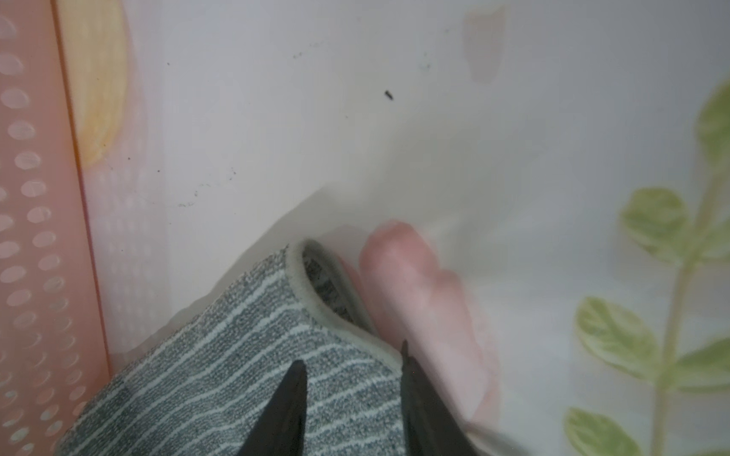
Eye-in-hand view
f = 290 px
**Please determine whether the spot at (29, 68) is closer to the camera than the spot at (677, 138). (Y/N)**
N.

**Could you estimate how far the spot at (472, 366) is from the camera? Report lengths in metres.**
0.126 m.

**nearer the camera? the spot at (505, 21) or the spot at (148, 366)**
The spot at (505, 21).

**Is the spot at (259, 314) more distant from the camera than 0.07 m? (Y/N)**
Y.

**Compute the depth of the spot at (26, 283) in camera coordinates. Report lengths in metres.**
0.159 m.

